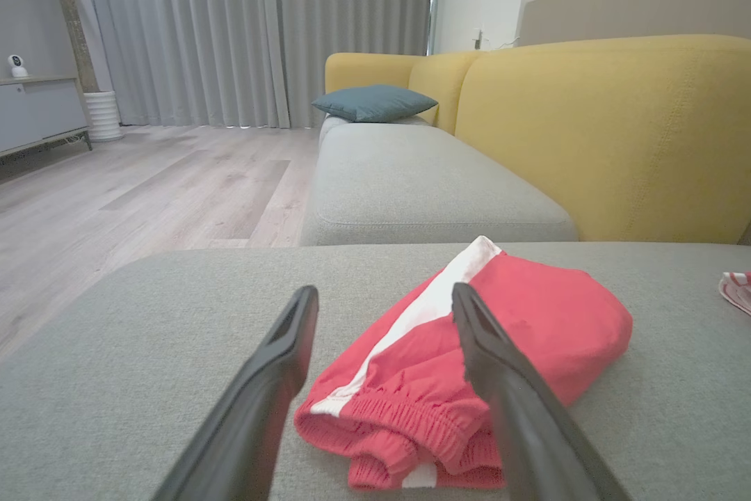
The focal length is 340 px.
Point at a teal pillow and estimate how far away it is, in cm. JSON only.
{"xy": [375, 103], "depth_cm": 160.0}
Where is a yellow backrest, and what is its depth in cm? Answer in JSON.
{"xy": [644, 124], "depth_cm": 58.0}
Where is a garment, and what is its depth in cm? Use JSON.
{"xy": [393, 412], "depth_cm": 17.2}
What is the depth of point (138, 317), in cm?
32.0
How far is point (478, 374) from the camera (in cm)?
8.2
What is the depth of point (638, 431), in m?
0.222
